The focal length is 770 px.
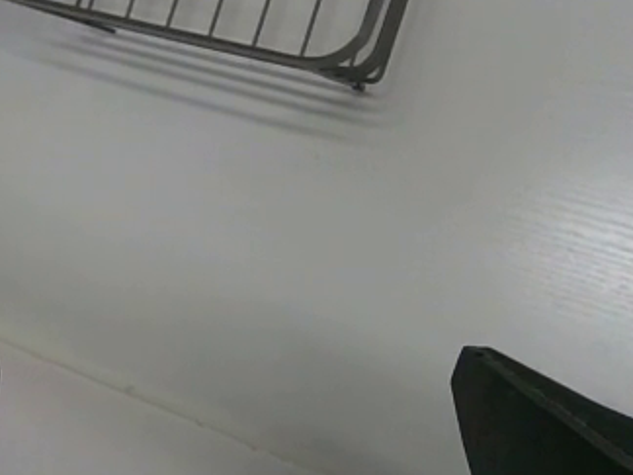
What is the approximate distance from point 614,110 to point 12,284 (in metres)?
0.368

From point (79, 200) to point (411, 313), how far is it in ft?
0.728

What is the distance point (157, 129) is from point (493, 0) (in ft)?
0.668

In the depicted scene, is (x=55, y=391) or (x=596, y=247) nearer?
(x=596, y=247)

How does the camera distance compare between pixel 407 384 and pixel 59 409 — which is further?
pixel 59 409

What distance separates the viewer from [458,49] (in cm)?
40.9

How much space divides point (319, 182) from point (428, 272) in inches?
3.05

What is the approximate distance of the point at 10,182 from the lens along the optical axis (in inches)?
19.62

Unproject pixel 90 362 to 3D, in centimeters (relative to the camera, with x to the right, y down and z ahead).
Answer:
(-13.9, 7.7, 46.2)

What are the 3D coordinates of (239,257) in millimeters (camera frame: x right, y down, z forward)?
(-45, 11, 436)

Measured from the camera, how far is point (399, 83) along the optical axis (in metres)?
0.417

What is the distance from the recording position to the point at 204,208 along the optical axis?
447 millimetres

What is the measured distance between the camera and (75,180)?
1.576 ft

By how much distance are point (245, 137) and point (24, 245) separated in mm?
169

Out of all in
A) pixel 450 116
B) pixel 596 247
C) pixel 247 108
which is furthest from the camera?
pixel 247 108

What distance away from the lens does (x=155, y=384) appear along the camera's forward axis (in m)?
0.445

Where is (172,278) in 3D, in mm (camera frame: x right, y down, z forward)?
(-85, 24, 448)

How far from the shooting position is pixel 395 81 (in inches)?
16.47

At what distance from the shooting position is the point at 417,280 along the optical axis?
0.403 m

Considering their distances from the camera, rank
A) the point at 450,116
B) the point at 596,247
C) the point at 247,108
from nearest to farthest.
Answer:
1. the point at 596,247
2. the point at 450,116
3. the point at 247,108

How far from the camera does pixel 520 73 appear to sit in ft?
1.303

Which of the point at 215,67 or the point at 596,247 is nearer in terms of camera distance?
the point at 596,247
